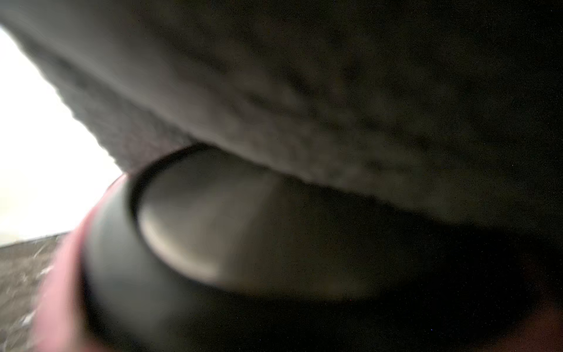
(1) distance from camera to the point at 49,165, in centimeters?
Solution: Around 40.4 cm
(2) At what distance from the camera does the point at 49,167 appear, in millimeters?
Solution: Around 407 mm
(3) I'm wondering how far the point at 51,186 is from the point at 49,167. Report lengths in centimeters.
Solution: Around 4.0 cm
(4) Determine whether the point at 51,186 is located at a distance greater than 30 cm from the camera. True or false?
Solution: True
